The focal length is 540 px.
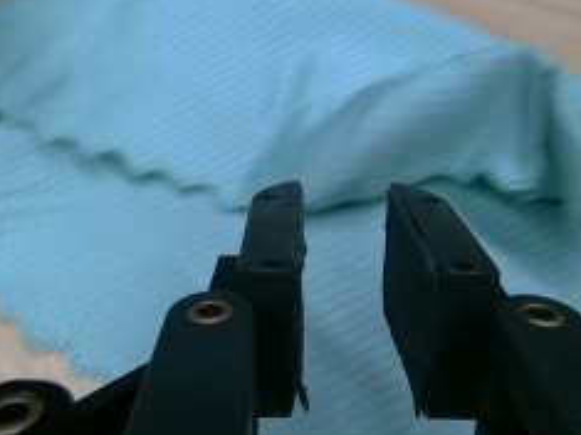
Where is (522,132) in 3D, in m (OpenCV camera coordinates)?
(0.065, -0.024, 0.148)

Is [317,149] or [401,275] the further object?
[317,149]

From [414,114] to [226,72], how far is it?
68mm

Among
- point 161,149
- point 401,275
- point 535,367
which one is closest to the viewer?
point 535,367

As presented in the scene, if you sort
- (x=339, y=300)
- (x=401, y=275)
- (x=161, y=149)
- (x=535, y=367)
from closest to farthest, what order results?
(x=535, y=367) < (x=401, y=275) < (x=339, y=300) < (x=161, y=149)

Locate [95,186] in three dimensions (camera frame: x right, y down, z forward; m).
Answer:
(-0.057, -0.009, 0.158)

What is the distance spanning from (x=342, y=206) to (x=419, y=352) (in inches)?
2.97

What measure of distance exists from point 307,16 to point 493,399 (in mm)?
147

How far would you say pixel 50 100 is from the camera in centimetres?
17.4

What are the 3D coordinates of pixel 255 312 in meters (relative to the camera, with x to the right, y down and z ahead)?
(-0.005, 0.014, 0.077)

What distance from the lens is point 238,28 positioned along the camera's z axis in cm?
18.2

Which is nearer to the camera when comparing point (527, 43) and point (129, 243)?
point (129, 243)

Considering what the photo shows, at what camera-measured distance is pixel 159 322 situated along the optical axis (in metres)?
0.137

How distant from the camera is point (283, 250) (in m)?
0.082

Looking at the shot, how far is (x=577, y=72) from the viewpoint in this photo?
0.566 feet

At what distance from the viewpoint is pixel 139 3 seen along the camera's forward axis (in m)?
0.186

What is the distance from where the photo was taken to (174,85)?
17.5 centimetres

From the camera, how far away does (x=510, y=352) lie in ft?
0.212

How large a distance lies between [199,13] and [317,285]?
0.105 meters

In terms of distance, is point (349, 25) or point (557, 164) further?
point (349, 25)

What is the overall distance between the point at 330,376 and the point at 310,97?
0.286 feet

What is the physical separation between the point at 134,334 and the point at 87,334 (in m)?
0.012

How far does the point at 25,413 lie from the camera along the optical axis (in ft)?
0.201
